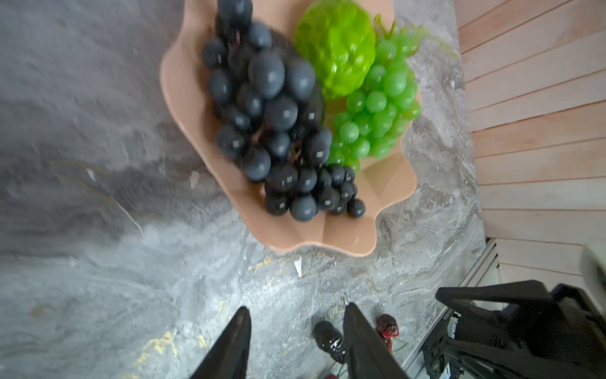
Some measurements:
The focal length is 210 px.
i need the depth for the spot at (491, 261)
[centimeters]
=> It's about 56.5 cm away.
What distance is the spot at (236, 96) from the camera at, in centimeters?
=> It's 12.7 cm away.
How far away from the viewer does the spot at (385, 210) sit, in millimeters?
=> 315 mm or so.
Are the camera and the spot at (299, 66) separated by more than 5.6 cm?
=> Yes
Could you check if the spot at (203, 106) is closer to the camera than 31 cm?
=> Yes
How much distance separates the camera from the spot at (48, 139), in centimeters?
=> Depth: 13.1 cm.
